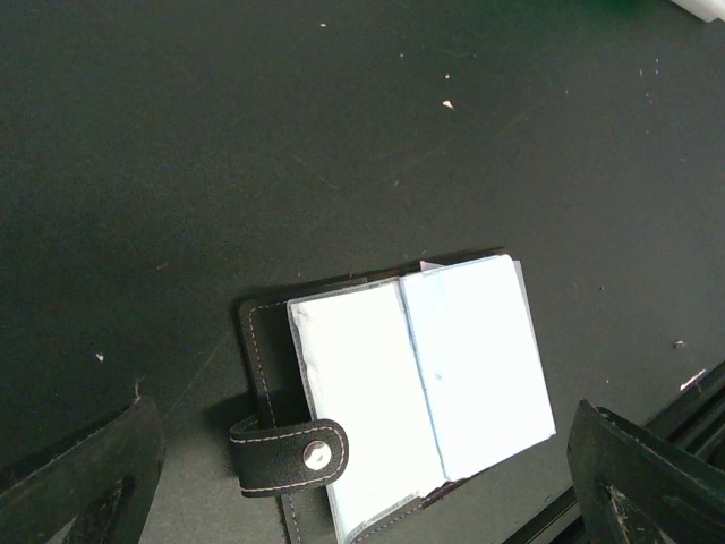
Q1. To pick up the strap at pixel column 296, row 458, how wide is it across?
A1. ~2.1 cm

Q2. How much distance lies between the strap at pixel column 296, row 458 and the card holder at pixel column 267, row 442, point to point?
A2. ~1.1 cm

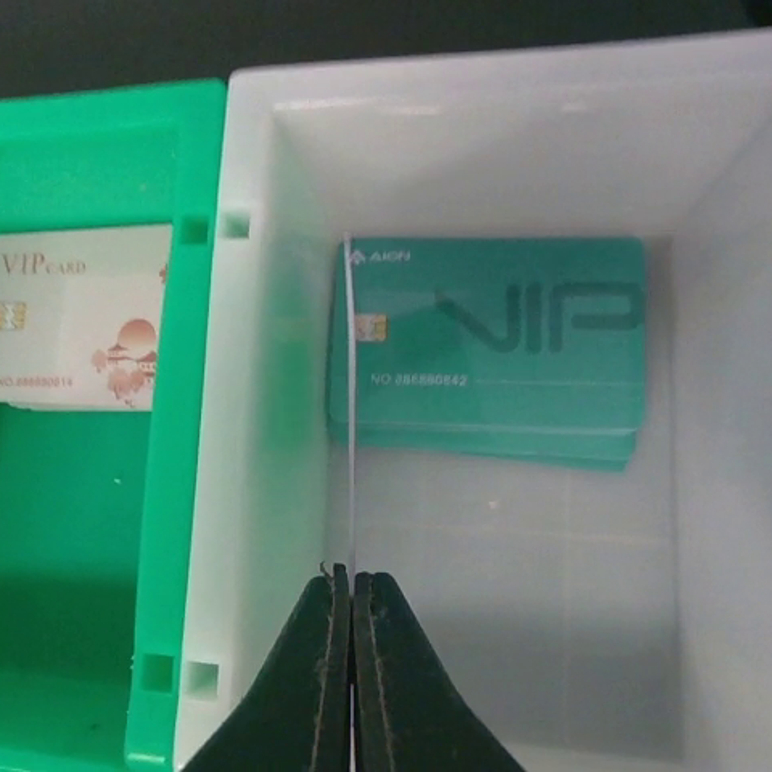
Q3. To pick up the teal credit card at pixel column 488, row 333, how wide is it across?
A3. ~5.4 cm

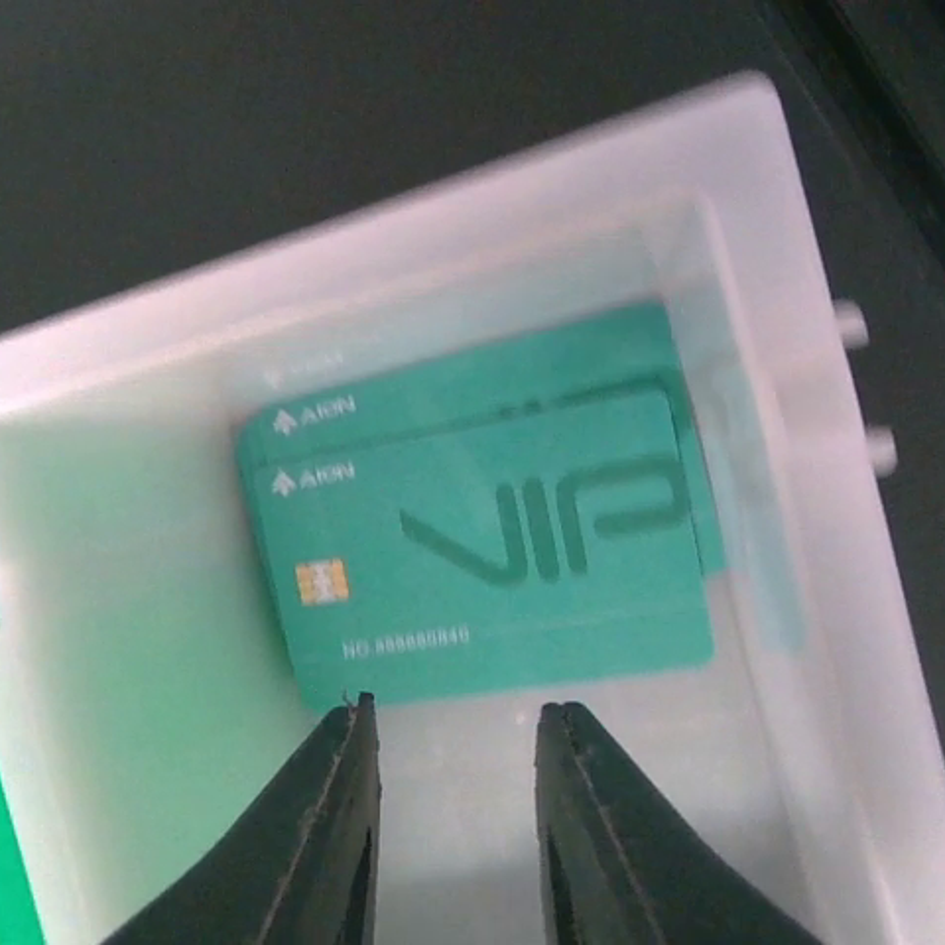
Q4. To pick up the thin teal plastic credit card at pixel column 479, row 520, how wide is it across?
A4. ~9.1 cm

